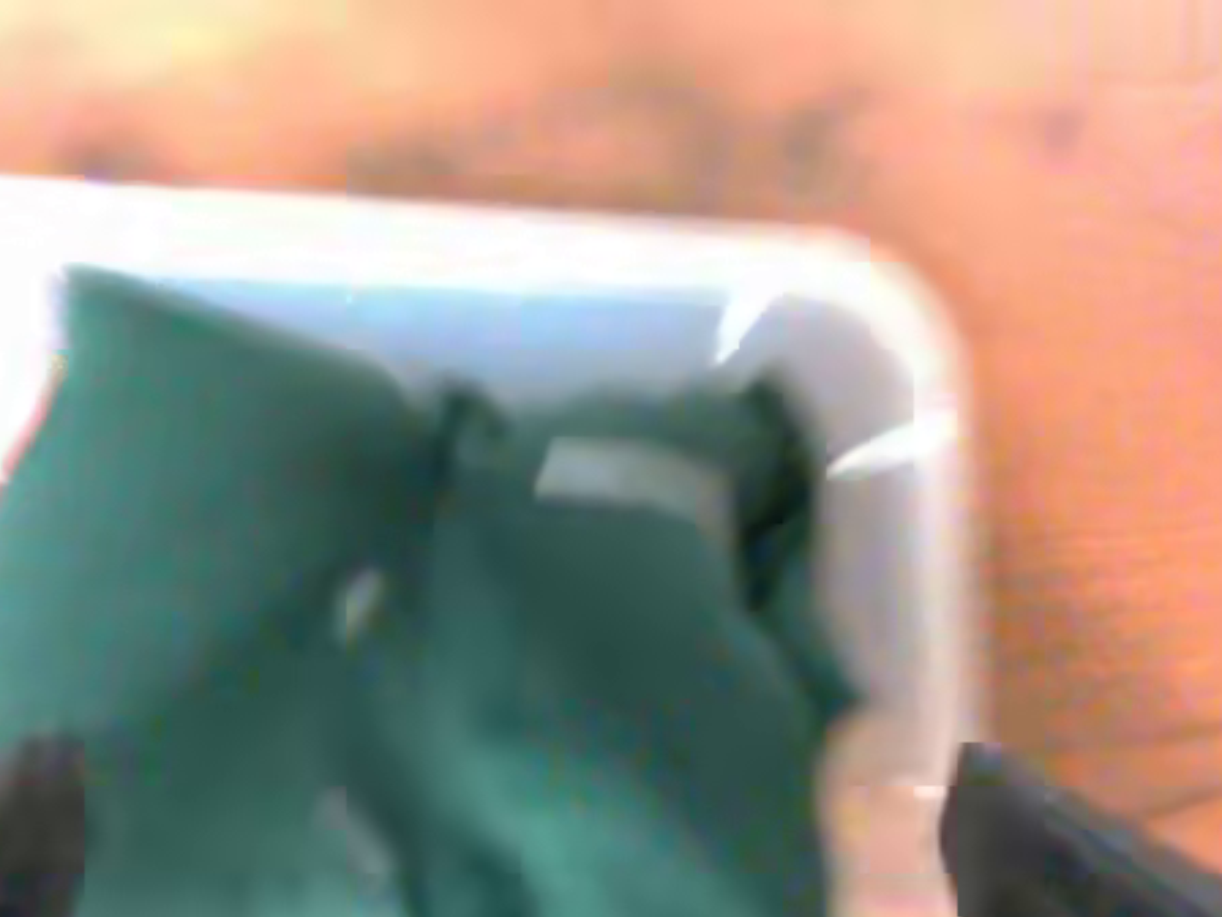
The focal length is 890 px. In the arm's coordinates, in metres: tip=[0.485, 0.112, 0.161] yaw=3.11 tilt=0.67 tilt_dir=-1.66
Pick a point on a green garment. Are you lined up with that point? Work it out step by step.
Green garment: pixel (465, 629)
Where the gripper would land if it went straight down: (498, 776)
Offset right in the image ≈ -0.007 m
Offset up in the image ≈ 0.024 m
Image right, in the arm's axes = (cos(yaw), sin(yaw)) = (cos(3.11), sin(3.11)) = (-1.000, 0.032)
Image up, in the arm's axes = (-sin(yaw), cos(yaw)) = (-0.032, -1.000)
Move = offset right × image right + offset up × image up = -0.007 × (-1.000, 0.032) + 0.024 × (-0.032, -1.000) = (0.006, -0.024) m
Goal = tip + move = (0.485, 0.112) + (0.006, -0.024) = (0.491, 0.088) m
Distance to move = √(0.006² + (-0.024)²) = 0.025 m
Lined up (within 0.02 m)? 0.025 ≥ 0.02, so no
